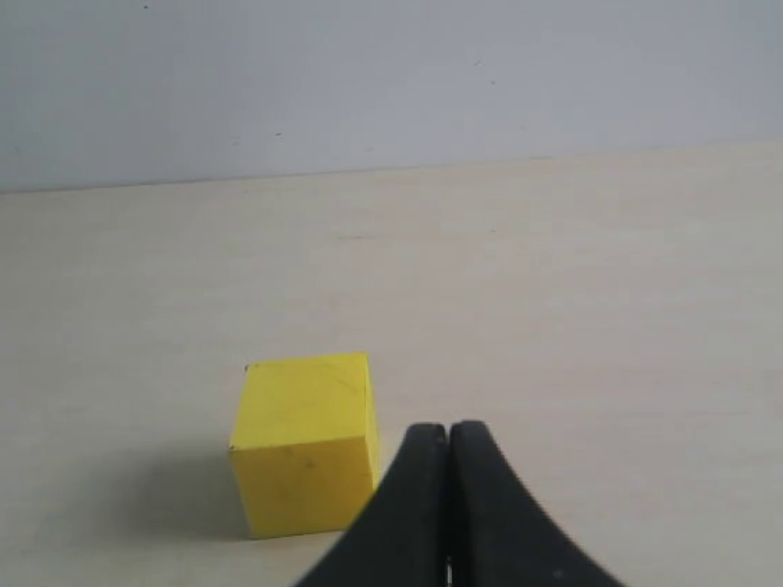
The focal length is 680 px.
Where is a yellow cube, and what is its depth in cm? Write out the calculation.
Position in the image: (305, 443)
Endpoints: (294, 357), (313, 531)
Apparent size = sqrt((313 - 294)**2 + (531 - 357)**2) = 175 px
True size ~ 7.9 cm
Depth = focal length * true size / apparent size = 680 * 7.9 / 175 = 30.7 cm
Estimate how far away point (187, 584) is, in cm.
28.9
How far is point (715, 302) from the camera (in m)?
0.44
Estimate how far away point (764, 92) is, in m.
0.66
